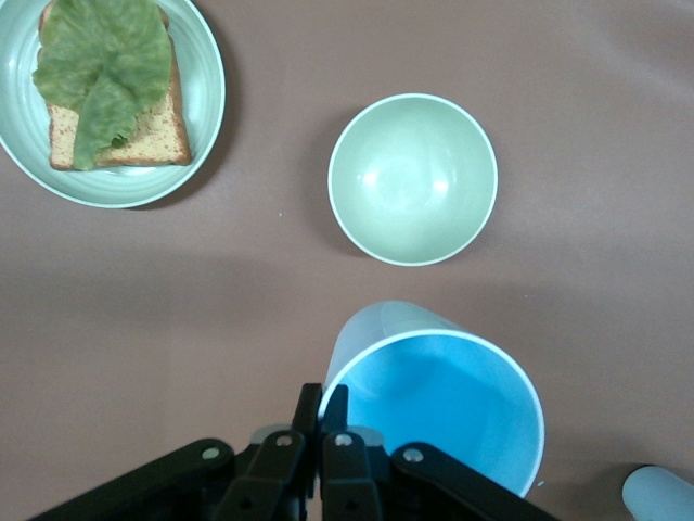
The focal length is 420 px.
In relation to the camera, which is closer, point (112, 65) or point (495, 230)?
point (112, 65)

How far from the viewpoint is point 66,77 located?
0.335 metres

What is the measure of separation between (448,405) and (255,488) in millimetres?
124

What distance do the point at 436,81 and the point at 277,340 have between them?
0.914 feet

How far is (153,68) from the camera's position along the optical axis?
0.337 m

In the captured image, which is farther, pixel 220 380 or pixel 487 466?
pixel 220 380

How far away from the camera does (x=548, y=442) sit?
16.72 inches

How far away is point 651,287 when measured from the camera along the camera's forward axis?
0.404 meters

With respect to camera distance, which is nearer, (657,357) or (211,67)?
(211,67)

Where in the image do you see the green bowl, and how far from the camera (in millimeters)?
[412, 179], 377 millimeters

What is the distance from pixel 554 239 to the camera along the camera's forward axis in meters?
0.395

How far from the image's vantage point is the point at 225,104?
37.0cm

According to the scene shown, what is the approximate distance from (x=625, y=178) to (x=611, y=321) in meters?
0.137

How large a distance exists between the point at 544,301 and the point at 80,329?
1.457 ft

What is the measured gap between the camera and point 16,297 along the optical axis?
0.390 m

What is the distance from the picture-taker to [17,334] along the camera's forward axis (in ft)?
1.295

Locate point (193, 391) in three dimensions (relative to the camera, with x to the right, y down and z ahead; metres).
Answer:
(-0.153, 0.123, 0.407)

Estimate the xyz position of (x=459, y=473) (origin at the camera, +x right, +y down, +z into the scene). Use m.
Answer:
(0.027, 0.051, 0.103)
